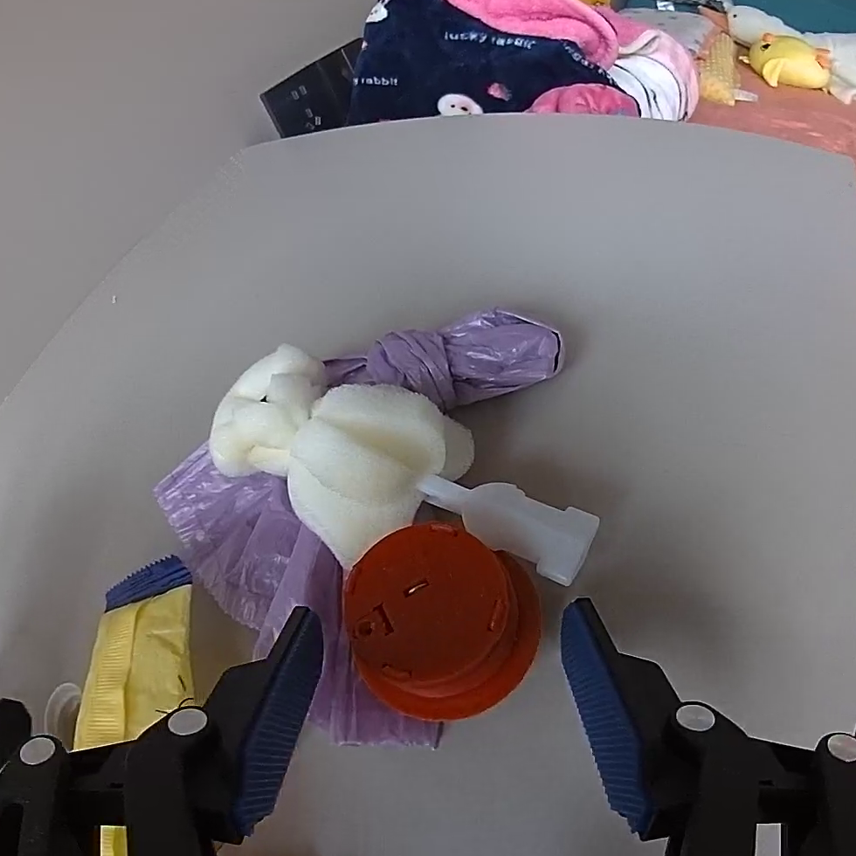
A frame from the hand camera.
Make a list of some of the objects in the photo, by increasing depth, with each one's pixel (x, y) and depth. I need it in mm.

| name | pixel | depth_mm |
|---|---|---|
| orange plastic lid | [440, 624] | 103 |
| white plastic piece | [501, 516] | 123 |
| white plastic piece | [64, 703] | 127 |
| purple plastic bag | [242, 540] | 154 |

